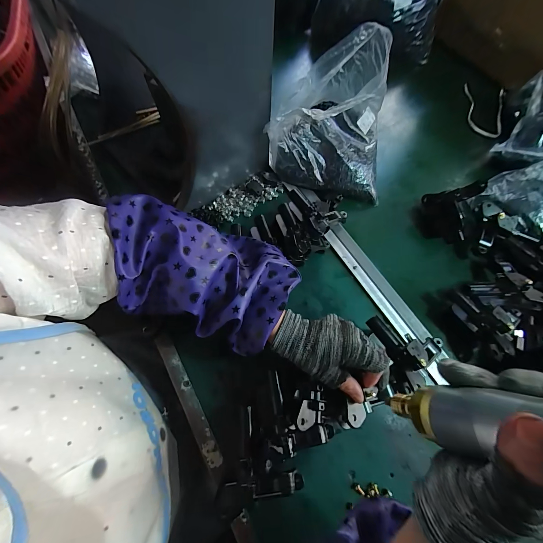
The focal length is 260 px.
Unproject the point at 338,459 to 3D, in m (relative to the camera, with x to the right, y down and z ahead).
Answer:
(0.079, 0.222, 0.311)

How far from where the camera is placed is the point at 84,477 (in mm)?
181

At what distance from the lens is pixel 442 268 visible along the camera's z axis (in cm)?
44.3

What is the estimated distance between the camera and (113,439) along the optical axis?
0.679 feet

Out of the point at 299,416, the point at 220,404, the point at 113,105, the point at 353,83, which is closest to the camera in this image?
the point at 299,416

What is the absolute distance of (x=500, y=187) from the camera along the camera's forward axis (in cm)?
44.9

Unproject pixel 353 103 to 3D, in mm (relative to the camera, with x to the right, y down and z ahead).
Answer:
(110, -226, 355)

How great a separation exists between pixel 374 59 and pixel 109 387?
1.661ft

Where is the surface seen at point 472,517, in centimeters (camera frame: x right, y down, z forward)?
(10.3, 12.5, 13.4)

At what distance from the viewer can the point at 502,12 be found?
57.2 centimetres

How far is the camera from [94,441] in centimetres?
19.3

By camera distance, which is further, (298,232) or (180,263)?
(298,232)

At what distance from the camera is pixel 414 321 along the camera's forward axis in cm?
37.1

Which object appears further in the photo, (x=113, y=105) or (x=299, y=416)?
(x=113, y=105)

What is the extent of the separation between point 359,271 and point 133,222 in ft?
1.011

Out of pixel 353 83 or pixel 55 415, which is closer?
pixel 55 415

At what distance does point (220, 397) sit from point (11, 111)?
0.719 meters

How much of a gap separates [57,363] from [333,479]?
0.305 m

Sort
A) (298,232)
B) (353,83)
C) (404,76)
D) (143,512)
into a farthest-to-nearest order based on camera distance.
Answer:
1. (404,76)
2. (353,83)
3. (298,232)
4. (143,512)

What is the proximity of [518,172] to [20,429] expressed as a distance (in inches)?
27.67

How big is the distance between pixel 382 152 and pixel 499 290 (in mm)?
320

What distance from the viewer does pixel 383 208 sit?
0.467 metres

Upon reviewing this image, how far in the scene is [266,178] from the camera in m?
0.462
